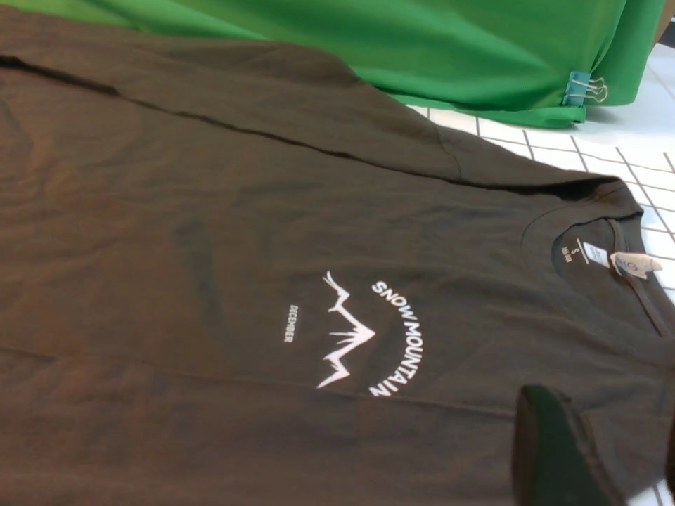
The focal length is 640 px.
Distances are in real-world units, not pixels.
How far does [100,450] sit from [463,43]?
20.41 inches

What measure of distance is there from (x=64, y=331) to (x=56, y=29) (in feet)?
1.345

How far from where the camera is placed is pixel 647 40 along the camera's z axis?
0.650 m

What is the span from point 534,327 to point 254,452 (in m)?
0.186

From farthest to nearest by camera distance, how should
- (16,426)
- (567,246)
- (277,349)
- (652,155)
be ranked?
1. (652,155)
2. (567,246)
3. (277,349)
4. (16,426)

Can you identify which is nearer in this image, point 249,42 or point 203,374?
point 203,374

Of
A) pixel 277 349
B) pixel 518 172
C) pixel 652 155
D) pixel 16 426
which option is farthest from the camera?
pixel 652 155

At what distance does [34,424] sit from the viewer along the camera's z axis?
28.0 centimetres

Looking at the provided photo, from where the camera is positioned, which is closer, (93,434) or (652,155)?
(93,434)

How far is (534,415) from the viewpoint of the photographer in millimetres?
96

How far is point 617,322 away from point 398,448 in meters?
0.183

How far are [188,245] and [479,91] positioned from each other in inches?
15.31

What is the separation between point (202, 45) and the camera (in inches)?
25.09

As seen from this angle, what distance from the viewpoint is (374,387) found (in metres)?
0.322

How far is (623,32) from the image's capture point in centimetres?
64.4

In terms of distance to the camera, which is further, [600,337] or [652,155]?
[652,155]

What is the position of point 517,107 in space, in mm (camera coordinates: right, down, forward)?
(190, -154, 664)

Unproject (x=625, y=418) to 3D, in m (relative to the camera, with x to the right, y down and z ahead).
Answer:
(0.152, 0.088, 0.327)

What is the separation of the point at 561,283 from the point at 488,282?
55 mm

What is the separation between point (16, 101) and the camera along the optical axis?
20.44 inches

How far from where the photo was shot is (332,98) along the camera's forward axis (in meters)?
0.609

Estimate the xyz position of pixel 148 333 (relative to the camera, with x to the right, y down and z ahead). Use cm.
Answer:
(-9.6, 4.1, 33.4)

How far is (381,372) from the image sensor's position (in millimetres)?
331
